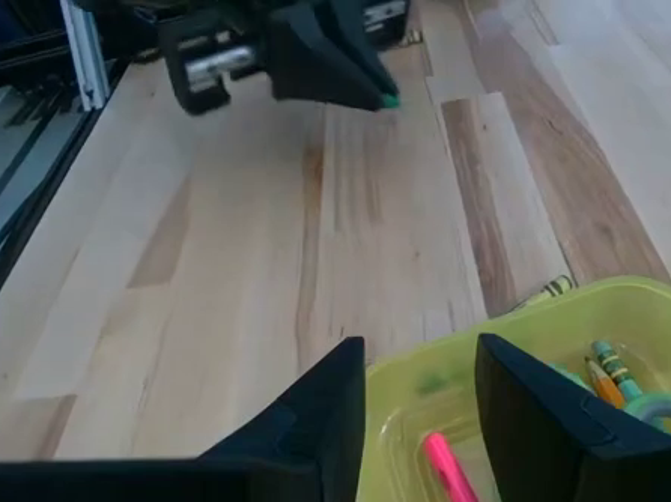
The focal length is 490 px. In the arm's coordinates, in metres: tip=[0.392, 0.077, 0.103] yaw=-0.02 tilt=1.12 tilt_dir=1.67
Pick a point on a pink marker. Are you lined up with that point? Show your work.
Pink marker: pixel (461, 486)
Where the gripper would land if lowered vertically: (465, 495)
Error right in the image ≈ -0.001 m
Error up in the image ≈ 0.003 m
Image right, in the arm's axes = (cos(yaw), sin(yaw)) = (cos(-0.02), sin(-0.02)) = (1.000, -0.020)
Image up, in the arm's axes = (-sin(yaw), cos(yaw)) = (0.020, 1.000)
Move = error right × image right + error up × image up = -0.001 × (1.000, -0.020) + 0.003 × (0.020, 1.000) = (-0.001, 0.003) m
New position = tip + move = (0.392, 0.077) + (-0.001, 0.003) = (0.391, 0.080) m
Distance to move = √((-0.001)² + 0.003²) = 0.003 m
Lined up (within 0.02 m)? 0.003 < 0.02, so yes
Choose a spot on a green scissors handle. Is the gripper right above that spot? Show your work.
Green scissors handle: pixel (658, 409)
Where the gripper would land if lowered vertically: (465, 495)
Error right in the image ≈ 0.074 m
Error up in the image ≈ 0.021 m
Image right, in the arm's axes = (cos(yaw), sin(yaw)) = (cos(-0.02), sin(-0.02)) = (1.000, -0.020)
Image up, in the arm's axes = (-sin(yaw), cos(yaw)) = (0.020, 1.000)
Move = error right × image right + error up × image up = 0.074 × (1.000, -0.020) + 0.021 × (0.020, 1.000) = (0.074, 0.020) m
New position = tip + move = (0.392, 0.077) + (0.074, 0.020) = (0.466, 0.097) m
Distance to move = √(0.074² + 0.020²) = 0.077 m
Lined up (within 0.02 m)? 0.077 ≥ 0.02, so no
